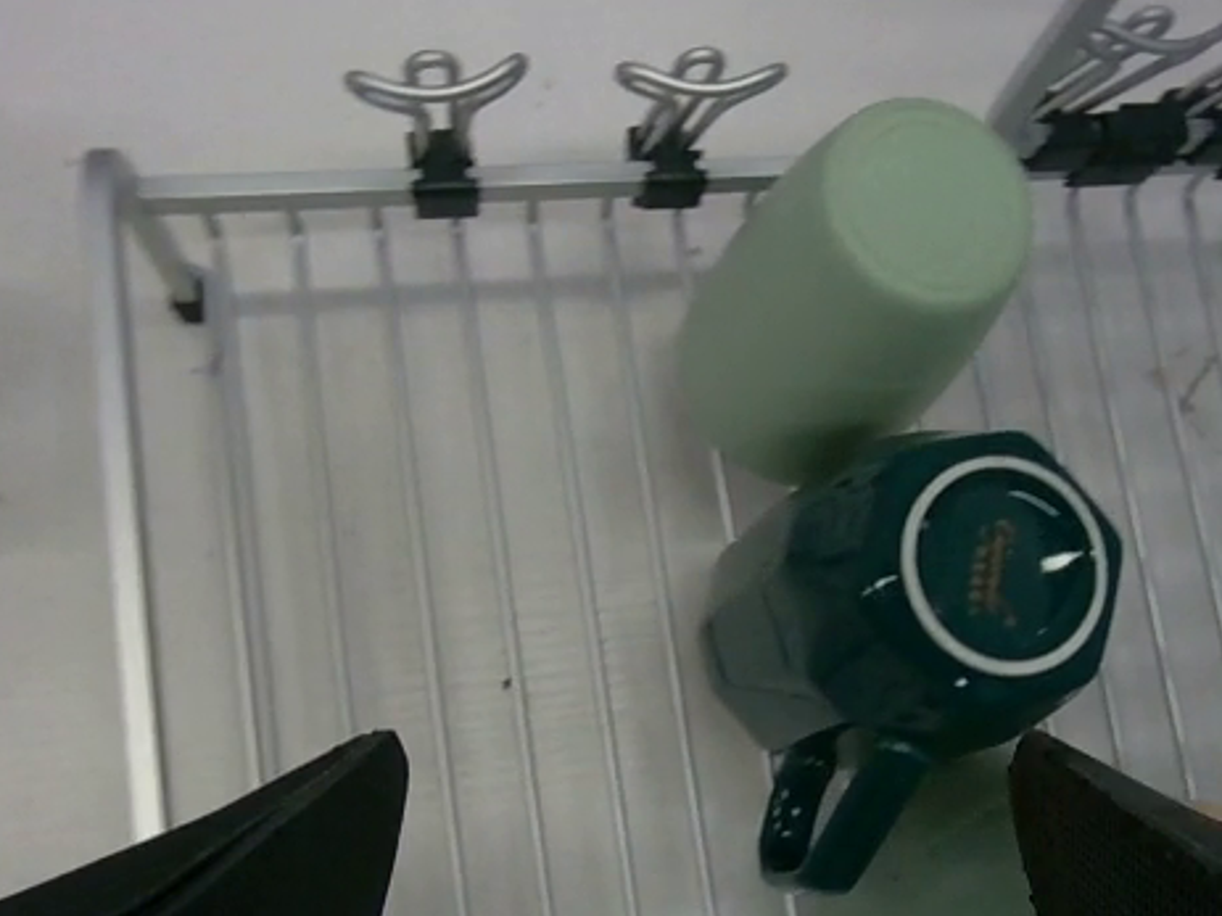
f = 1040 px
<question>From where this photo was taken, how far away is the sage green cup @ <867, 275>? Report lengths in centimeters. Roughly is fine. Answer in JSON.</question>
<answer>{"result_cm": 23}</answer>
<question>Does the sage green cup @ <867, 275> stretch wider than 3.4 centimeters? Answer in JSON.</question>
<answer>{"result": true}</answer>
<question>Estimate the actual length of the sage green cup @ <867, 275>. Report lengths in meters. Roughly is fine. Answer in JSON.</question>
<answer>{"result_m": 0.12}</answer>
